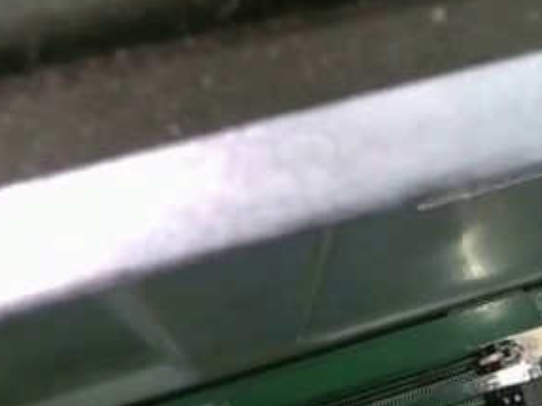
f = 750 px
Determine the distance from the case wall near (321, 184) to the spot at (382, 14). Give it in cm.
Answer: 0.9 cm
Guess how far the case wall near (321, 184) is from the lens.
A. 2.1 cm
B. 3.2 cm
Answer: B. 3.2 cm
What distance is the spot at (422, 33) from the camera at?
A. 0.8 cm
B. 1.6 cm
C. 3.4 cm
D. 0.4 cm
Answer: C. 3.4 cm
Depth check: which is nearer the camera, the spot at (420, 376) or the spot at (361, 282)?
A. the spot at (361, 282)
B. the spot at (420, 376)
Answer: A. the spot at (361, 282)
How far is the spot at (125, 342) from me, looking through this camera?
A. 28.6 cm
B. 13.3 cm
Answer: B. 13.3 cm
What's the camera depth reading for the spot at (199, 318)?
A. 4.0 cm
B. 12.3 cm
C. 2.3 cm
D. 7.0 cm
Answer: B. 12.3 cm
